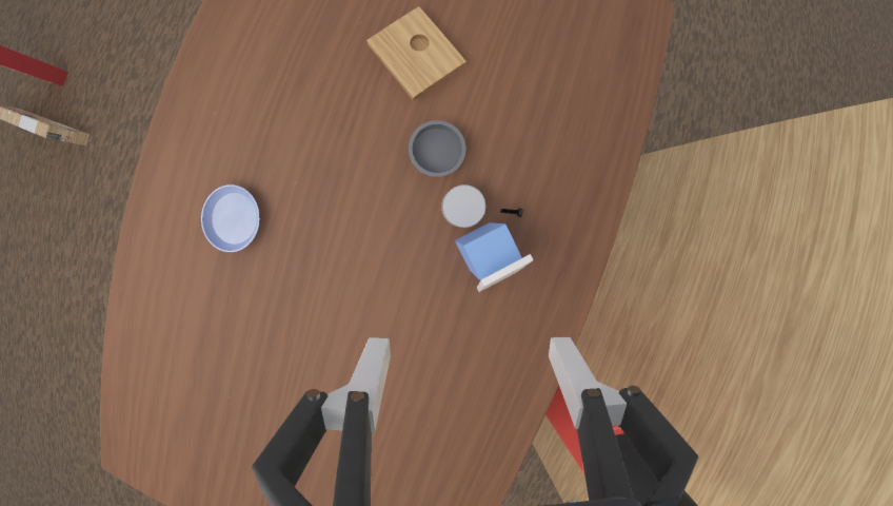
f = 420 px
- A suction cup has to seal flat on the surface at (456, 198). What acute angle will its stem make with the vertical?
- about 0 deg
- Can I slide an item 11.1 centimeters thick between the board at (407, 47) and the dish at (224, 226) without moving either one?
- yes
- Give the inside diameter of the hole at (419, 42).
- about 2.1 centimeters
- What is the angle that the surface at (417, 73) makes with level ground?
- about 0 deg
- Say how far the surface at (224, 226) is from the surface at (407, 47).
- about 27.4 centimeters
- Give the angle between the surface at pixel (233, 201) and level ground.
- about 0 deg
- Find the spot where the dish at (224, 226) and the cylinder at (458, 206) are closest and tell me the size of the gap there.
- about 19.1 centimeters
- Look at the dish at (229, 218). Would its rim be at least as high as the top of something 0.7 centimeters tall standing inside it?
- yes
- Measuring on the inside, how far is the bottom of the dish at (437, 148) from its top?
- about 1.6 centimeters
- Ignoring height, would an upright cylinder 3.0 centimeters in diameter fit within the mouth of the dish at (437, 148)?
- yes
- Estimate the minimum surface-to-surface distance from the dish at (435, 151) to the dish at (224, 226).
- about 16.7 centimeters
